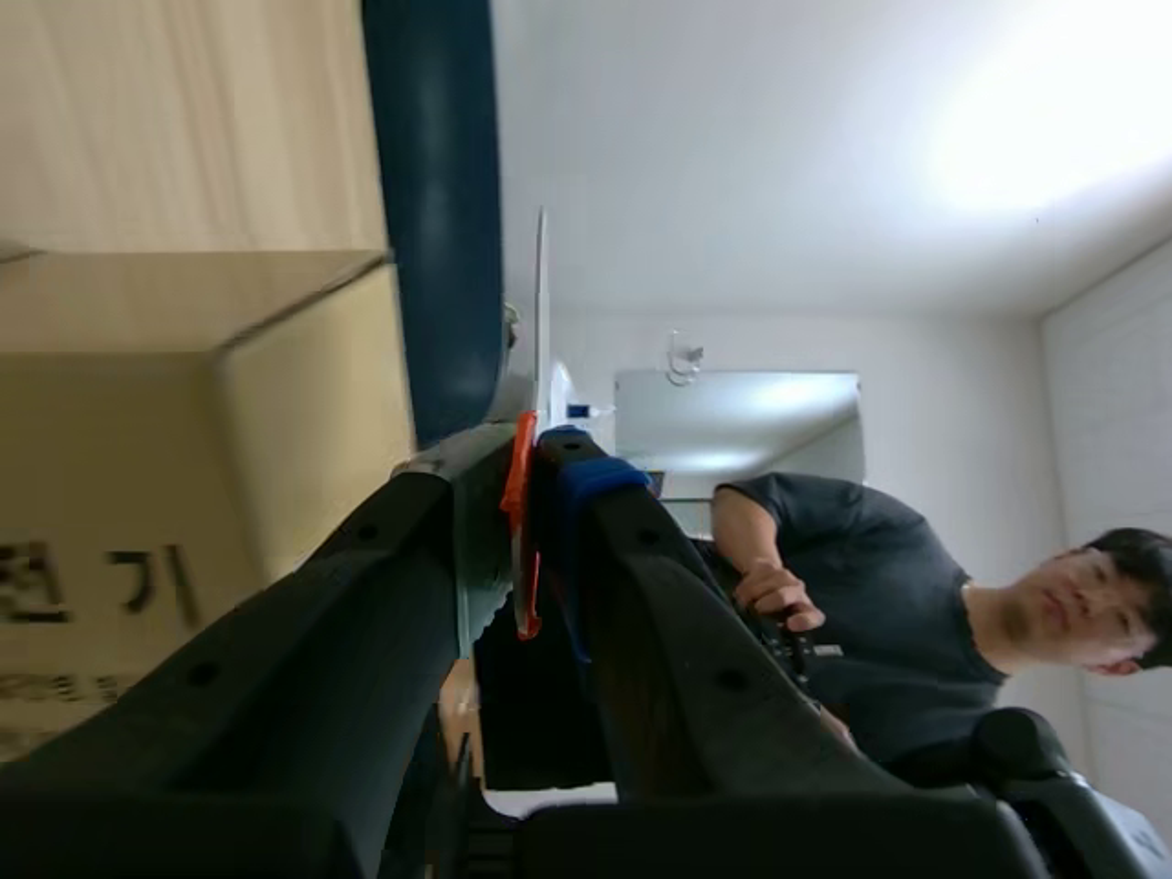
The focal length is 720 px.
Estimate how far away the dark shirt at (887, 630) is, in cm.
98.9
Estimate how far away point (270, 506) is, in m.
0.143
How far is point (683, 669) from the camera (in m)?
0.068
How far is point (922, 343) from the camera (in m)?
2.912
